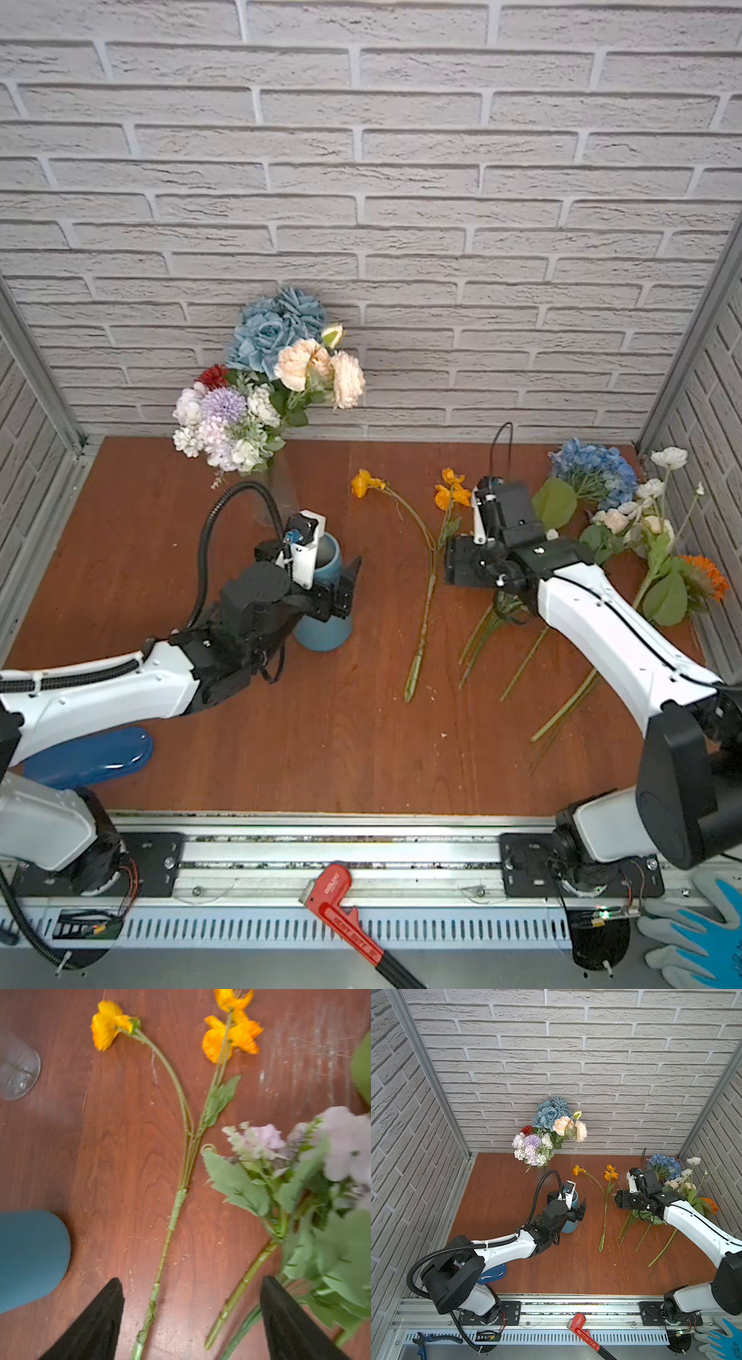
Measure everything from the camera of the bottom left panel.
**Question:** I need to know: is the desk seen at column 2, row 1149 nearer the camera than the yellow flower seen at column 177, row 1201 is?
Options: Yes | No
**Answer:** No

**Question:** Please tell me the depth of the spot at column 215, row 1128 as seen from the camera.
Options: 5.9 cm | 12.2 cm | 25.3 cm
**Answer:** 25.3 cm

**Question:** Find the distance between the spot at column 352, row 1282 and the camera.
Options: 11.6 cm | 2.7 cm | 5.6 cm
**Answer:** 11.6 cm

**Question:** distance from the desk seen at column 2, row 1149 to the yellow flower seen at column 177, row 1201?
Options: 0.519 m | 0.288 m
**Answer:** 0.288 m

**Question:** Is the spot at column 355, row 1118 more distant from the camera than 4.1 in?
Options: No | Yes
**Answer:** Yes

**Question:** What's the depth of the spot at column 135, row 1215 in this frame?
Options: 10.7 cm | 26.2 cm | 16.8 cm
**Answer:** 26.2 cm

